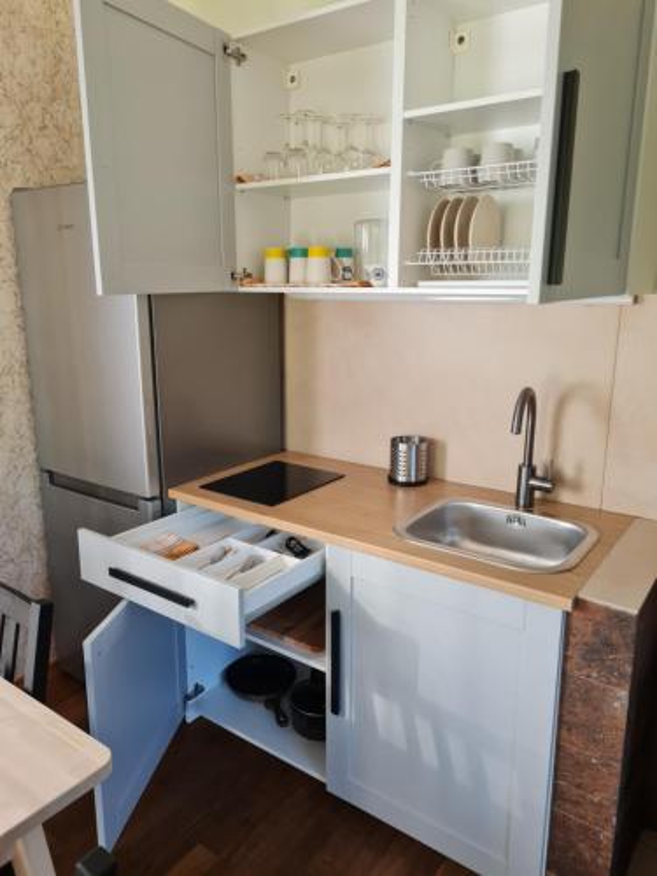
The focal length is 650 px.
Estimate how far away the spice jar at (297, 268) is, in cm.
188.8
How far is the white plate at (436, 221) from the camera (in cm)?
160.9
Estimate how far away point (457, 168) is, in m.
1.529
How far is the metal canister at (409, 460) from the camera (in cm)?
192.9
